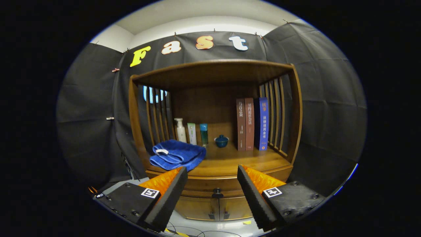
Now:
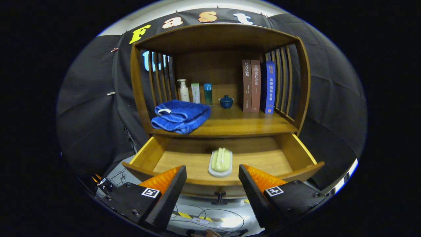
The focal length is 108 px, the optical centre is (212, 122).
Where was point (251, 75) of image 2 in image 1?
[244, 115]
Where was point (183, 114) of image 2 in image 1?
[180, 156]
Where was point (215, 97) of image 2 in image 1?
[211, 137]
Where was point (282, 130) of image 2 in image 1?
[275, 166]
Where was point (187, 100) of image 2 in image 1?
[184, 139]
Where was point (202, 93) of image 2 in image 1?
[198, 133]
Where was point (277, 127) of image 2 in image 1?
[270, 164]
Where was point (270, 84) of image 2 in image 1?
[264, 122]
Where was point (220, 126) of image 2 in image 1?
[215, 168]
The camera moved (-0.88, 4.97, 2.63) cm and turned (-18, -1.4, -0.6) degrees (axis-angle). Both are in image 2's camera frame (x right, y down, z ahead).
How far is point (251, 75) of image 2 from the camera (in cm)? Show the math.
In image 1: (244, 115)
Lens distortion: too large to triangulate
Estimated depth: about 38.0 cm
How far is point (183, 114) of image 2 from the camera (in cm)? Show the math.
In image 1: (180, 156)
Lens distortion: too large to triangulate
Estimated depth: about 33.3 cm
